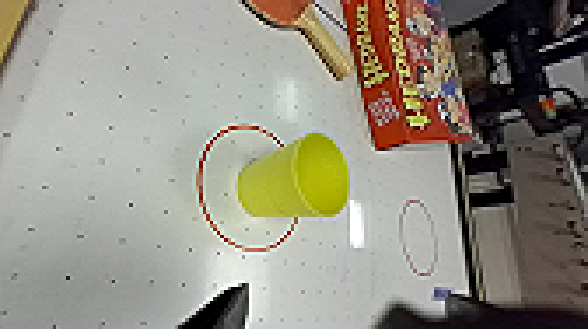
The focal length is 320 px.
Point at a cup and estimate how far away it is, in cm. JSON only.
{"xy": [292, 176], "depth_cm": 24.2}
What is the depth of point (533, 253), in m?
1.641
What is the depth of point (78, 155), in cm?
21.4
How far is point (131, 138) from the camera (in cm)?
24.1
